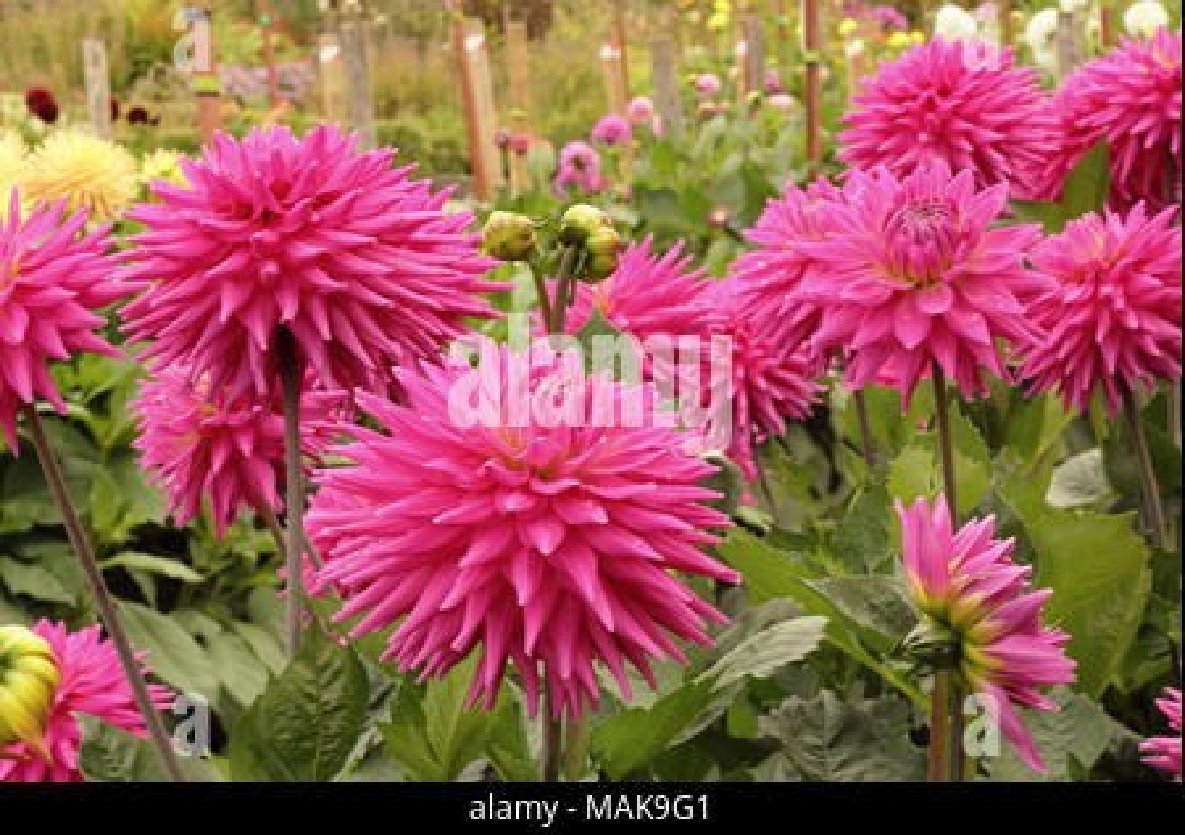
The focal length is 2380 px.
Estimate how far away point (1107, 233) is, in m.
1.355
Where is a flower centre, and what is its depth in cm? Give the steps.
Pixel: (922, 241)
Edge pixels: (915, 283), (930, 201)
Size in pixels = √((930 − 915)² + (283 − 201)²) = 83 px
Physical size ≈ 3.9 cm
Depth = focal length × physical size ÷ size in pixels = 2380 × 3.9 ÷ 83 = 111.8 cm
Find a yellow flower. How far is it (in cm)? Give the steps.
Pixel: (82, 175)
Edge pixels: (27, 164), (138, 185)
Size in pixels = √((138 − 27)² + (185 − 164)²) = 113 px
Physical size ≈ 9.5 cm
Depth = focal length × physical size ÷ size in pixels = 2380 × 9.5 ÷ 113 = 200.1 cm
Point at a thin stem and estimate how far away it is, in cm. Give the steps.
Pixel: (101, 596)
Edge pixels: (27, 406), (177, 781)
Size in pixels = √((177 − 27)² + (781 − 406)²) = 404 px
Physical size ≈ 17.7 cm
Depth = focal length × physical size ÷ size in pixels = 2380 × 17.7 ÷ 404 = 104.3 cm
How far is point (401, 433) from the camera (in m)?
0.936
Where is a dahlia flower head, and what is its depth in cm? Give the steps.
Pixel: (520, 525)
Edge pixels: (319, 483), (736, 578)
Size in pixels = √((736 − 319)² + (578 − 483)²) = 428 px
Physical size ≈ 16.6 cm
Depth = focal length × physical size ÷ size in pixels = 2380 × 16.6 ÷ 428 = 92.3 cm
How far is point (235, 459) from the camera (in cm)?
116.6
